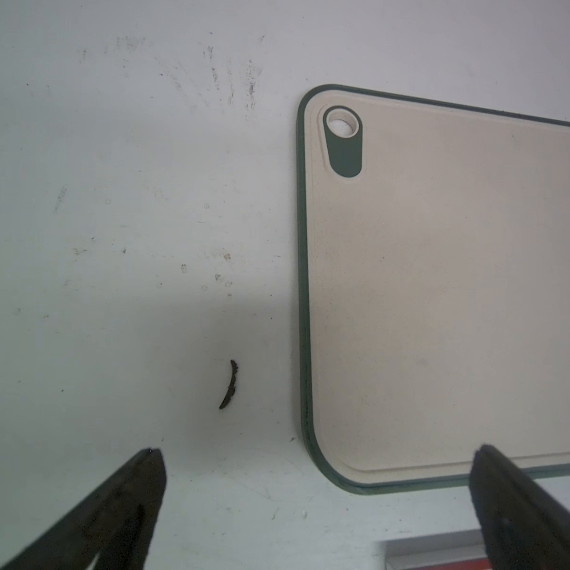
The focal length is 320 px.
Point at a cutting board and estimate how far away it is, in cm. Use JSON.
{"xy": [525, 311], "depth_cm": 23.7}
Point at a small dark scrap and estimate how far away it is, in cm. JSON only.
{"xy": [230, 390], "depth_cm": 18.2}
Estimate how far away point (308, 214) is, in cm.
22.9
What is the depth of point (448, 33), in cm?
33.6
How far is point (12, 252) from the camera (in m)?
0.185
